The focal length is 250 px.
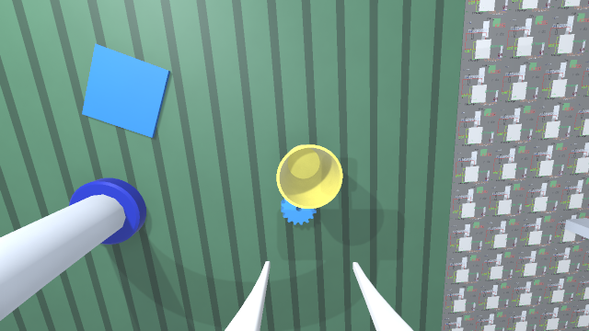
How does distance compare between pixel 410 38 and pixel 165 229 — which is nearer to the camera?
pixel 410 38

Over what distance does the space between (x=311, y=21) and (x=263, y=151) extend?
174 mm

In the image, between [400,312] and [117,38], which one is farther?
[400,312]

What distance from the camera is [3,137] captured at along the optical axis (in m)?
0.319

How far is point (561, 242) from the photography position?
4.680ft

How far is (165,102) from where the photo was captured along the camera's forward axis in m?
0.319

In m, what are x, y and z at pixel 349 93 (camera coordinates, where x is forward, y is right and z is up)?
(0.328, 0.072, 0.095)

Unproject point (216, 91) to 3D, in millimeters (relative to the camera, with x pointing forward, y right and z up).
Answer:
(319, -100, 95)

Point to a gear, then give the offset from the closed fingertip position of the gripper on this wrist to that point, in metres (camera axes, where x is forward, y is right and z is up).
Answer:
[296,212], offset (0.215, -0.006, -0.014)

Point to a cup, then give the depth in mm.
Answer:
(309, 176), 346 mm

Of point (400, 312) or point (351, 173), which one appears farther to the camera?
point (400, 312)

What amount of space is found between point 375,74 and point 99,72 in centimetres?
34.5

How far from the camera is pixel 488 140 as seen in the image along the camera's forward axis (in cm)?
127.3

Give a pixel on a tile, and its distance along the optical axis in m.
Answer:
(125, 91), 0.309 m

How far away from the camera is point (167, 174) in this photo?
0.339 meters

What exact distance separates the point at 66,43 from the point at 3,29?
0.071 m

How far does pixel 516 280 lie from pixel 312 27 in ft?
6.352

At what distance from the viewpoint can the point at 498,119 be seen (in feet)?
4.106

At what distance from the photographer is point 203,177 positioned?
0.343m

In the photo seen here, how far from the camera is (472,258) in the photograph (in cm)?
142.1
